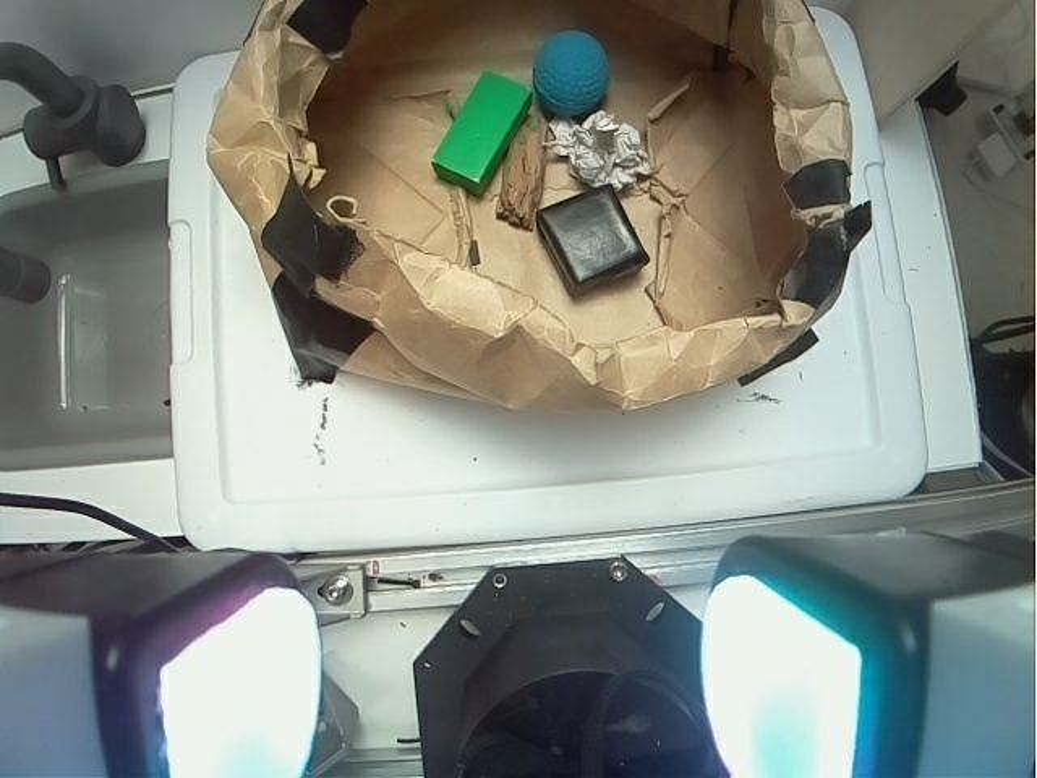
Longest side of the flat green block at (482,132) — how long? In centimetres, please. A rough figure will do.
7
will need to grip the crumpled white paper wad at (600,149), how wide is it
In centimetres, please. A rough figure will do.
4
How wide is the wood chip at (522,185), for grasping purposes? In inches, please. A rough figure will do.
1
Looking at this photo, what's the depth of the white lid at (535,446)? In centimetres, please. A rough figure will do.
29
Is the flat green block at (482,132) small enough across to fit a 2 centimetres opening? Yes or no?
no
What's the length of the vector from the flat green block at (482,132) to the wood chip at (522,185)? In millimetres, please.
36
